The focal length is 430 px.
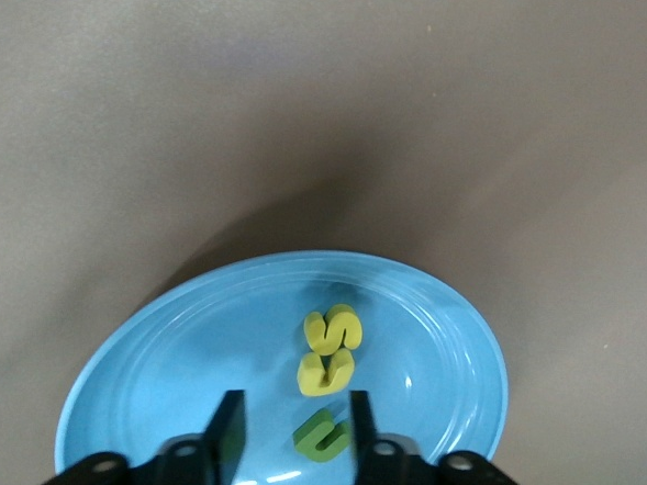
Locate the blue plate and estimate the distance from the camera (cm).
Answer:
(176, 358), 17.7 cm

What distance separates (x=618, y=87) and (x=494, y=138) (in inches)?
2.28

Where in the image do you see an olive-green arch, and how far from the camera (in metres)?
(324,435), 0.204 metres

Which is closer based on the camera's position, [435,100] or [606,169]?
[435,100]

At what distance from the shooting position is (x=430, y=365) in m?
0.203

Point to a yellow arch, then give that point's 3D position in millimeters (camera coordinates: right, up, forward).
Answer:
(330, 373), at (3, -58, 186)

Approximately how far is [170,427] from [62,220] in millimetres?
103

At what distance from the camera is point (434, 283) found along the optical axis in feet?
0.543

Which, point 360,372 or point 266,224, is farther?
point 360,372

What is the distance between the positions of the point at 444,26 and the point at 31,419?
0.765ft

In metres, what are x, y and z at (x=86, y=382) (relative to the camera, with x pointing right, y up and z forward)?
(-0.088, -0.052, 0.155)

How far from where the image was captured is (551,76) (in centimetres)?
17.1

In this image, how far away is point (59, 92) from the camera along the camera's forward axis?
5.48 inches

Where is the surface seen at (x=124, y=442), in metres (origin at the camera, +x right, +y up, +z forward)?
(-0.089, -0.089, 0.186)

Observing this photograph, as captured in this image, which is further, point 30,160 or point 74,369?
point 74,369

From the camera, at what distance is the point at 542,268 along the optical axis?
20.7 cm

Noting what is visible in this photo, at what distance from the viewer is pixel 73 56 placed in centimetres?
13.6

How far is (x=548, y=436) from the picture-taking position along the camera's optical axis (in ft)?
0.842

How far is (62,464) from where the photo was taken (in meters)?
0.162
